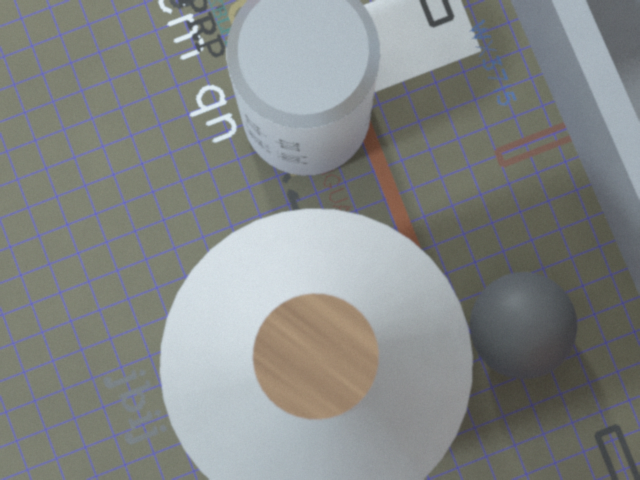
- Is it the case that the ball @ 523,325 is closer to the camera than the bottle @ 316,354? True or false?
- false
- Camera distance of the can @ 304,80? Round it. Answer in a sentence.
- The can @ 304,80 sits about 61 cm away.
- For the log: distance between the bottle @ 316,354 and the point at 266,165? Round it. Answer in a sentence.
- They're about 32 cm apart.
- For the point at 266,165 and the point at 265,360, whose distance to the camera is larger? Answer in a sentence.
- The point at 266,165 is more distant.
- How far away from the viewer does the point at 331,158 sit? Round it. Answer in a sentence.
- That's 70 cm.
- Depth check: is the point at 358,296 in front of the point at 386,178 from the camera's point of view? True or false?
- true
